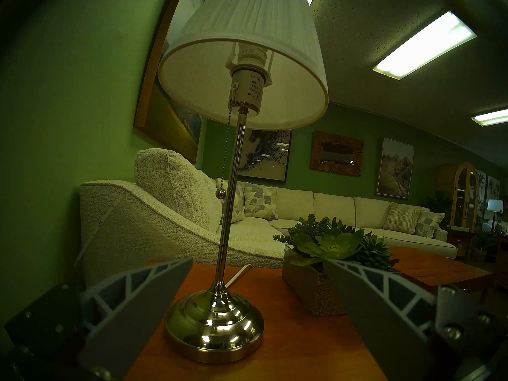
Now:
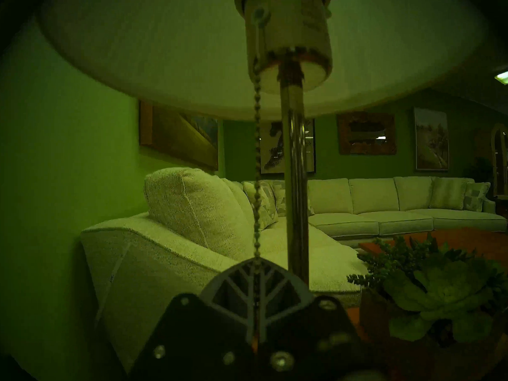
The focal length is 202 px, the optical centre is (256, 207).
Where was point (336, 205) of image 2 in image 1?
[299, 214]
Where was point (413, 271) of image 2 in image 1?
[315, 235]
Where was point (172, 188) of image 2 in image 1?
[159, 163]
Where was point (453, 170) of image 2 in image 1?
[412, 199]
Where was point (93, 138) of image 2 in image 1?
[101, 113]
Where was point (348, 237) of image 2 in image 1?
hidden
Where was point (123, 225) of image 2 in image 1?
[116, 183]
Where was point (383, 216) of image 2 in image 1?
hidden
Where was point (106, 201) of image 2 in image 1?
[101, 166]
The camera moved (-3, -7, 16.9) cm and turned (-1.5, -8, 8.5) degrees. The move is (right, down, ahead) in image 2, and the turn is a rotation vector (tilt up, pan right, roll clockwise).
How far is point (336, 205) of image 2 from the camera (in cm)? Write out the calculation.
Same point in image 1: (299, 214)
Lens distortion: small
Without the rotation = (299, 214) rotated by (1.5, 8, -8.5) degrees = (330, 200)
Parallax in x = 330 - 336 = -6 px, too small to triangulate
Depth ~ 251.5 cm
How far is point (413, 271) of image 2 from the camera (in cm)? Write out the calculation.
Same point in image 1: (315, 235)
Lens distortion: too large to triangulate
Depth ~ 27.9 cm
